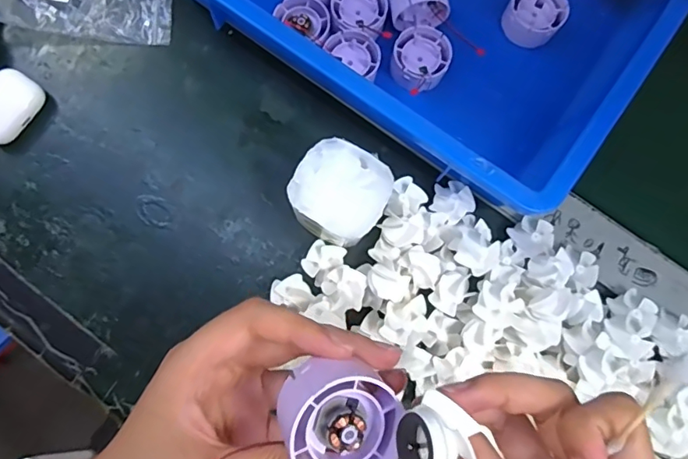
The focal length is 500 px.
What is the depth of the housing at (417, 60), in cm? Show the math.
Endpoints: (418, 26), (418, 93)
Real size ~ 5.6 cm
Size in pixels = 93 - 26 = 67 px
Distance = focal length * real size / size in pixels = 500 * 5.6 / 67 = 41.8 cm
